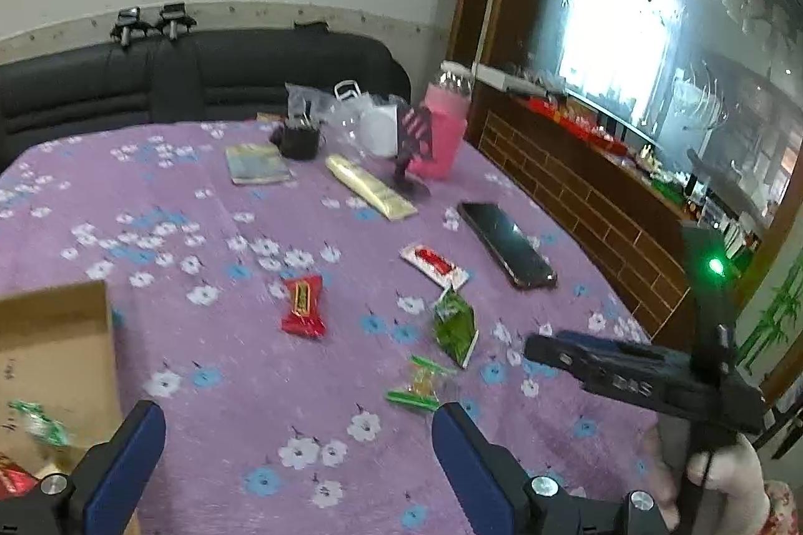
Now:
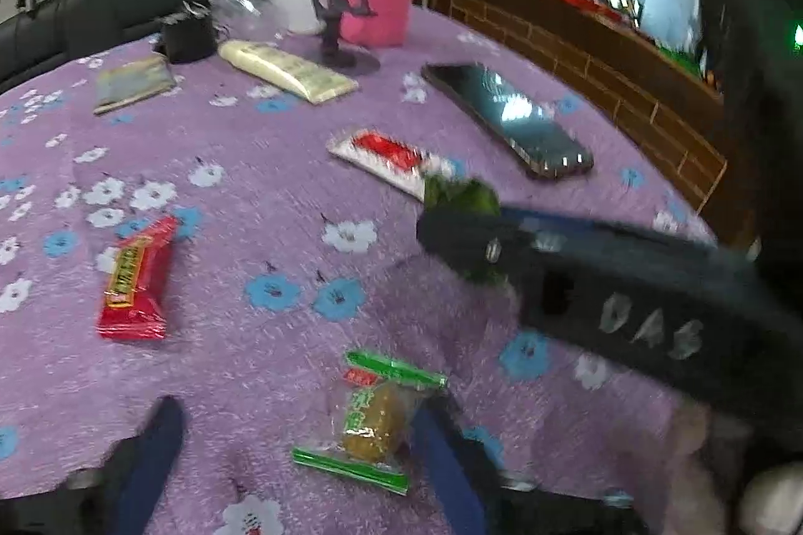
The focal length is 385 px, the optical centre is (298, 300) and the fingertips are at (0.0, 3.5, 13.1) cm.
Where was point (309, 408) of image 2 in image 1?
[393, 377]
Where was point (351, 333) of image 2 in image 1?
[412, 349]
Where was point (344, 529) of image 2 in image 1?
[409, 431]
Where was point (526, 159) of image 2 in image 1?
[512, 274]
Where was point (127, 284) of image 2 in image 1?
[305, 306]
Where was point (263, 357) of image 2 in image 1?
[370, 352]
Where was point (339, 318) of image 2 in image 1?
[406, 342]
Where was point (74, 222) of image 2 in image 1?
[246, 261]
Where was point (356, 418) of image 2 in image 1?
[418, 378]
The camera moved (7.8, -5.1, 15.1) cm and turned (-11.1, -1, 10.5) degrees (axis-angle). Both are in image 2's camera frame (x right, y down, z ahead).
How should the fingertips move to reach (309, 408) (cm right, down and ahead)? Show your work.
In image 1: (393, 377)
Lens distortion: small
With the camera's turn undone = (393, 377) rotated by (11.1, 1, -10.5) degrees = (404, 283)
Parallax in y = 283 - 408 = -125 px
Pixels from centre = 283 - 300 = -17 px
Depth = (focal length * move down - pixels from centre * move ahead) / parallax = (385 * (-5.1) - (-17) * 15.1) / (-125) = (-1963.5 - (-256.7)) / (-125) = -1706.8 / (-125) = 13.7 cm
Right of the camera = (x - centre x) * depth / focal length = (309 - 298) * 13.7 / 385 = 0.4 cm
Down from the camera = (y - centre y) * depth / focal length = (408 - 300) * 13.7 / 385 = 3.8 cm
Offset = (right, down, depth) - fingertips = (0.4, 3.8, 13.7) - (0.0, 3.5, 13.1) = (0.4, 0.3, 0.6) cm
If I closed now, would that point be between the fingertips? yes
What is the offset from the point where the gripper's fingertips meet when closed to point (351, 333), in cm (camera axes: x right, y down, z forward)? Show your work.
In image 1: (412, 349)
Lens distortion: small
With the camera's turn undone = (412, 349) rotated by (11.1, 1, -10.5) degrees = (419, 252)
Parallax in y = 252 - 333 = -81 px
Pixels from centre = 252 - 300 = -48 px
Depth = (focal length * move down - pixels from centre * move ahead) / parallax = (385 * (-5.1) - (-48) * 15.1) / (-81) = (-1963.5 - (-724.8)) / (-81) = -1238.7 / (-81) = 15.3 cm
Right of the camera = (x - centre x) * depth / focal length = (351 - 298) * 15.3 / 385 = 2.1 cm
Down from the camera = (y - centre y) * depth / focal length = (333 - 300) * 15.3 / 385 = 1.3 cm
Offset = (right, down, depth) - fingertips = (2.1, 1.3, 15.3) - (0.0, 3.5, 13.1) = (2.1, -2.2, 2.2) cm
If I closed now, would that point be between the fingertips? no
